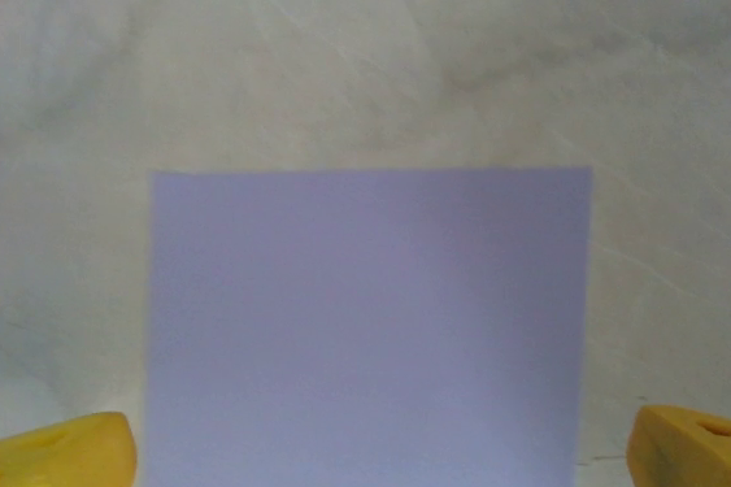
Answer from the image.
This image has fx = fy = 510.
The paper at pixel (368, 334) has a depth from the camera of 7.3 inches.
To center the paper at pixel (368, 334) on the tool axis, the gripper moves 0.1 inches to the left and 1.5 inches down.
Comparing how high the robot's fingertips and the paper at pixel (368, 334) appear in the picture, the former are lower.
